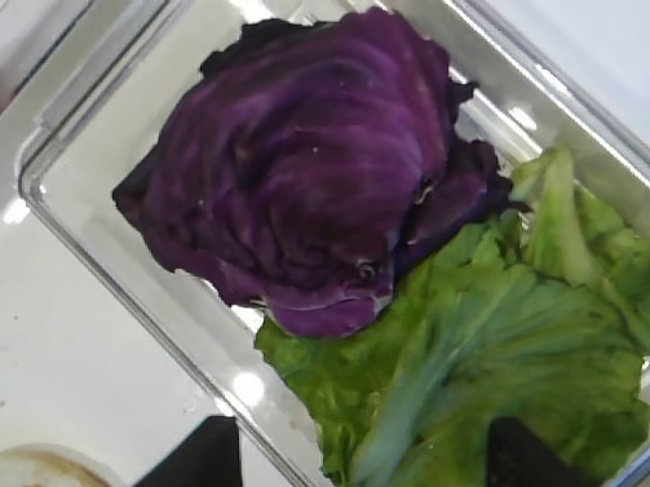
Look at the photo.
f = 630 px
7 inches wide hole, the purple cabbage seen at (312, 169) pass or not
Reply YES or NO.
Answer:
YES
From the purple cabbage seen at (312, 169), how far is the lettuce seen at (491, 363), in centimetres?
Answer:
8.1 centimetres
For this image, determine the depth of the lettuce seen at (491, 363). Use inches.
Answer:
7.6 inches
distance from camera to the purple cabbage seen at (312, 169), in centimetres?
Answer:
19.4 centimetres
